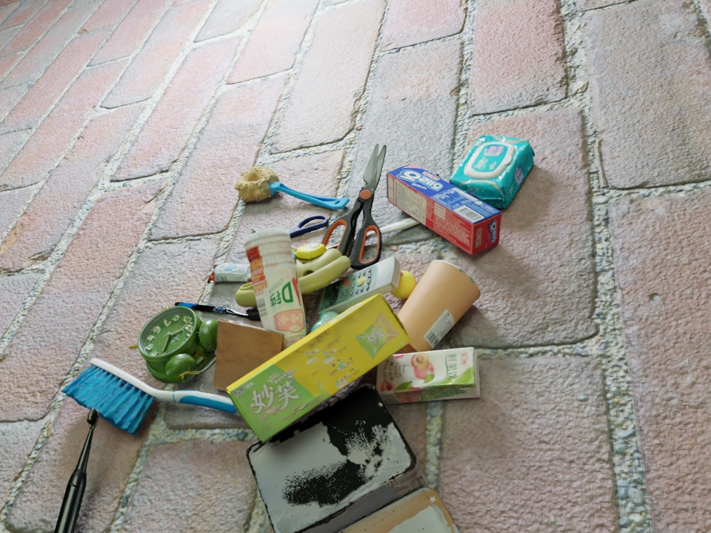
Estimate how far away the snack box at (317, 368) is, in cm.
82.9
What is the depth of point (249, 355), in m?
0.933
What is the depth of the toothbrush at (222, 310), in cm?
109.6
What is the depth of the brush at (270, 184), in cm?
123.5
